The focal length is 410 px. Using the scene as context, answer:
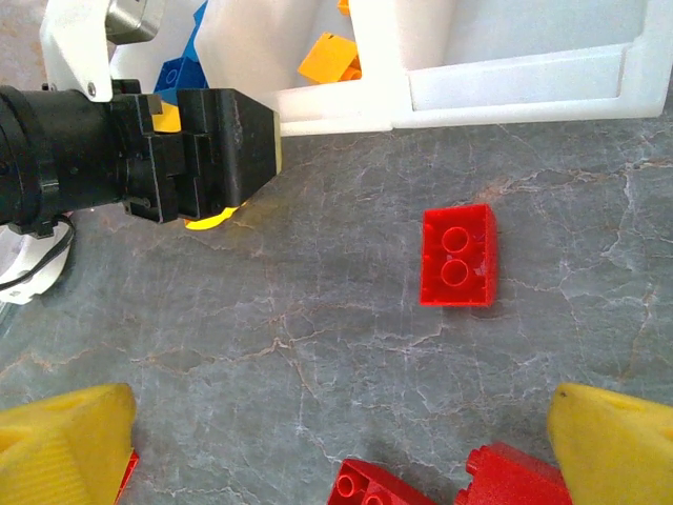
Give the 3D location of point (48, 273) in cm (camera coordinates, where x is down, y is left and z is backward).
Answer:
(2.4, 28.9, -40.3)

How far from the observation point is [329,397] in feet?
0.75

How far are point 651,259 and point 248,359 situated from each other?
22.3 cm

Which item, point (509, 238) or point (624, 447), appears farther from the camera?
point (509, 238)

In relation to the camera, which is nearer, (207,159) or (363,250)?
(207,159)

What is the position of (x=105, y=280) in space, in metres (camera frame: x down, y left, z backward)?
(0.029, 0.221, -0.383)

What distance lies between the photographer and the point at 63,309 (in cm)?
40.8

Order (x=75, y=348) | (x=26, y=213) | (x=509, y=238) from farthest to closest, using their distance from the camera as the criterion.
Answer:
(x=75, y=348)
(x=509, y=238)
(x=26, y=213)

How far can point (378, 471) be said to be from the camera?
0.640 feet

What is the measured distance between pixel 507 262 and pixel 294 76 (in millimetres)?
218

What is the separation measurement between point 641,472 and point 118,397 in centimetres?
9.8

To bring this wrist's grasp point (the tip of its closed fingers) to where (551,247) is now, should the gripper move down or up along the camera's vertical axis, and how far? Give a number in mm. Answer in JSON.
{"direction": "up", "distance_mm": 36}

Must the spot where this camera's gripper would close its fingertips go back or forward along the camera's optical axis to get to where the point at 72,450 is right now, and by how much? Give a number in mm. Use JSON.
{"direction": "back", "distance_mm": 21}

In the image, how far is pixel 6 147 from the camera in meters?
0.16

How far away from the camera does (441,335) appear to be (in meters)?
0.21

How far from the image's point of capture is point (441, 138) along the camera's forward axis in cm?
24.1

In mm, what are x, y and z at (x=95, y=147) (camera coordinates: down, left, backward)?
(-46, 112, -186)

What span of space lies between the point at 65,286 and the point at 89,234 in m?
0.06

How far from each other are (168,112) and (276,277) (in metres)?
0.12

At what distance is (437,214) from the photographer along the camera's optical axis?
202 millimetres

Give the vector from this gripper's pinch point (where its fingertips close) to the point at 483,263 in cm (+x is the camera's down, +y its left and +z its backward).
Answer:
(-2.9, -6.4, -9.3)

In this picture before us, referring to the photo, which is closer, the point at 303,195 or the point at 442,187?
the point at 442,187

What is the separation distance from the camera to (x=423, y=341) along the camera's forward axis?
210 mm

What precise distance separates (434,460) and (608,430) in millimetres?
134

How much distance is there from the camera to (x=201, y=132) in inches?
7.86

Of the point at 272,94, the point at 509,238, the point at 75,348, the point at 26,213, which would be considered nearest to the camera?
the point at 26,213

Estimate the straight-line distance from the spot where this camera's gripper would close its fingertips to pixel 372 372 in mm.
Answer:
131
